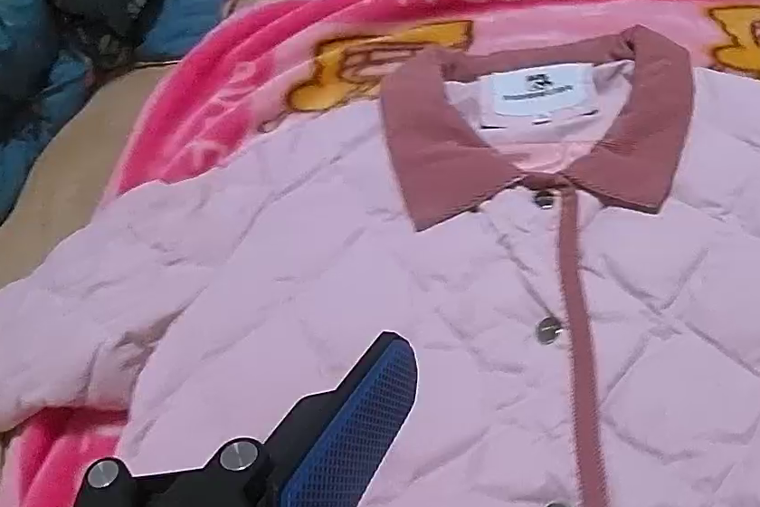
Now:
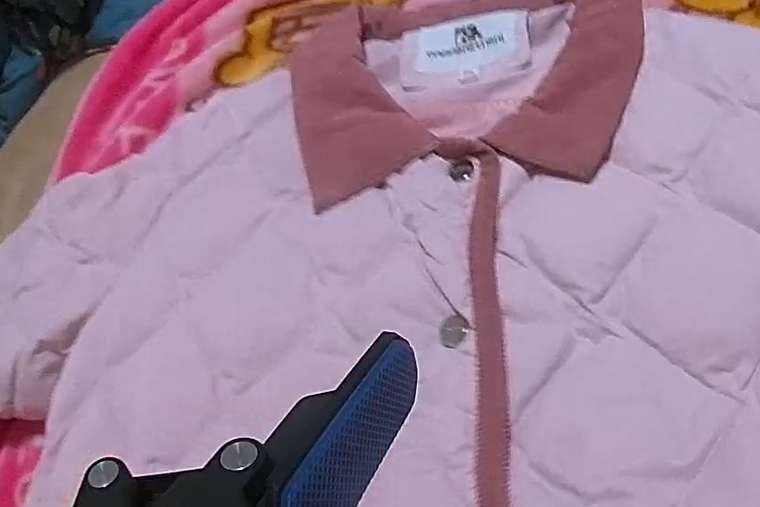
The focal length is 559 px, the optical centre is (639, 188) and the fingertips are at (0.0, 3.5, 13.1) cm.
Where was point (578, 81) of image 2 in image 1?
[643, 129]
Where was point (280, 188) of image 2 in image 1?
[376, 207]
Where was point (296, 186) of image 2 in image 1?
[392, 207]
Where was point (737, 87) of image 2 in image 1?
out of view
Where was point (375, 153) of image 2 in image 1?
[469, 182]
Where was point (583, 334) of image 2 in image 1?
[654, 333]
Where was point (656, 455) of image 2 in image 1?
[719, 425]
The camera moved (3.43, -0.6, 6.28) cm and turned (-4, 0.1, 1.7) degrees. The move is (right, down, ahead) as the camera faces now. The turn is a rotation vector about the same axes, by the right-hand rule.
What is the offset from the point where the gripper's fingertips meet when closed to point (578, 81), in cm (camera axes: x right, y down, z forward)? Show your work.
Same point in image 1: (643, 129)
Lens distortion: small
Corrected for the turn = (643, 129) rotated by (4, -0.1, -1.7) degrees = (640, 89)
Parallax in x = 640 - 578 = 62 px
Pixels from centre = 640 - 639 = 1 px
Depth = (focal length * move right - pixels from centre * move ahead) / parallax = (559 * 3.43 - 1 * 6.28) / 62 = (1917.37 - 6.28) / 62 = 1911.09 / 62 = 30.8 cm
Right of the camera = (x - centre x) * depth / focal length = (578 - 639) * 30.8 / 559 = -3.4 cm
Down from the camera = (y - centre y) * depth / focal length = (81 - 188) * 30.8 / 559 = -5.9 cm
From the fingertips = (right, down, depth) - fingertips = (-3.4, -5.9, 30.8) - (0.0, 3.5, 13.1) = (-3.4, -9.4, 17.7) cm
If I closed now, would that point be between the fingertips? no
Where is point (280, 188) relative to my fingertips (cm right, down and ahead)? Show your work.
Same point in image 1: (376, 207)
Lens distortion: too large to triangulate
Depth ≈ 26.9 cm
Right of the camera ≈ -20.3 cm
Down from the camera ≈ 0.0 cm
From the fingertips = (right, down, depth) - fingertips = (-20.3, 0.0, 26.9) - (0.0, 3.5, 13.1) = (-20.3, -3.5, 13.8) cm
If I closed now, would that point be between the fingertips? no
